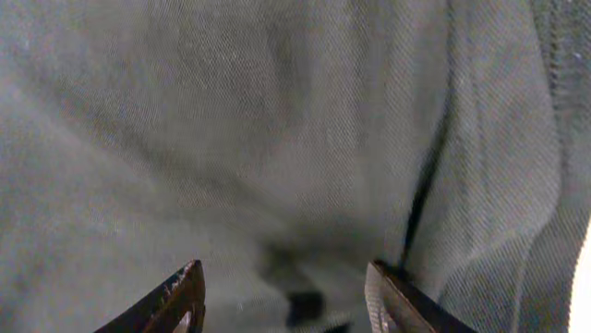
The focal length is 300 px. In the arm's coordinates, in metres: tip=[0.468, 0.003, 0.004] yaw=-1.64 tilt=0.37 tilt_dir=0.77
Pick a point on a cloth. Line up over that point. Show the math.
Cloth: pixel (283, 139)
Spot straight below the gripper: (301, 257)
Offset right in the picture ≈ -0.006 m
Offset up in the picture ≈ 0.043 m
Picture right, in the arm's axes = (cos(yaw), sin(yaw)) = (cos(-1.64), sin(-1.64)) = (-0.069, -0.998)
Picture up, in the arm's axes = (-sin(yaw), cos(yaw)) = (0.998, -0.069)
Move = offset right × picture right + offset up × picture up = -0.006 × (-0.069, -0.998) + 0.043 × (0.998, -0.069) = (0.043, 0.003) m
New position = tip + move = (0.468, 0.003) + (0.043, 0.003) = (0.511, 0.006) m
Distance to move = √(0.043² + 0.003²) = 0.043 m
Lined up before the move (within 0.02 m)? 0.043 ≥ 0.02, so no
